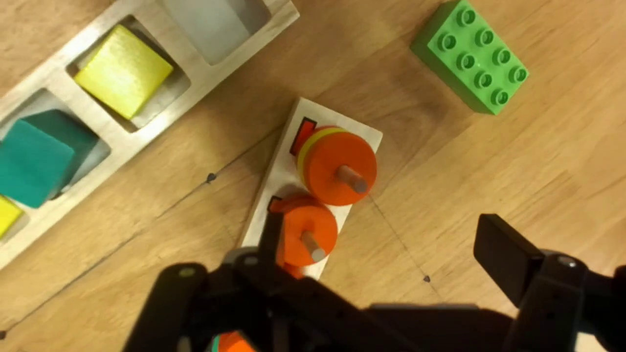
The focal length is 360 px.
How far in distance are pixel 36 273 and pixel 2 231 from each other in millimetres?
33

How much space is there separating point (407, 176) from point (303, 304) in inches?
6.33

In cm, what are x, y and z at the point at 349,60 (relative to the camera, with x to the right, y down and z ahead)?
(2.0, -6.6, 20.2)

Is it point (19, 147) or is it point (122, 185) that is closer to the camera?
point (19, 147)

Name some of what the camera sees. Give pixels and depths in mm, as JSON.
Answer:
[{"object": "green block", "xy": [37, 156], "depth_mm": 148}, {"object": "peg holder", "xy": [335, 116], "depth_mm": 197}]

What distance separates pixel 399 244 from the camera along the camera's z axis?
0.245m

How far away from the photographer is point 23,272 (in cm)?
19.3

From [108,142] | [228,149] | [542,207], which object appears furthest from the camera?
[542,207]

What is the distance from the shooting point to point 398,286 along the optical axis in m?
0.255

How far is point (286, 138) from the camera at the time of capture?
19.4 centimetres

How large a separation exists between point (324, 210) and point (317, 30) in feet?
0.319

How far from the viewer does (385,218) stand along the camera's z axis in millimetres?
237

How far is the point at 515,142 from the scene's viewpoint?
0.245 meters

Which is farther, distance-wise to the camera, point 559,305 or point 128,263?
point 128,263

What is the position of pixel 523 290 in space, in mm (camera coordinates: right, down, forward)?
(73, 39, 125)

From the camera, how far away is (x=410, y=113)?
220 mm

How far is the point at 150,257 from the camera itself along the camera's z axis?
0.207 m

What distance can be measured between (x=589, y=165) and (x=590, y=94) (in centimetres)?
5.3
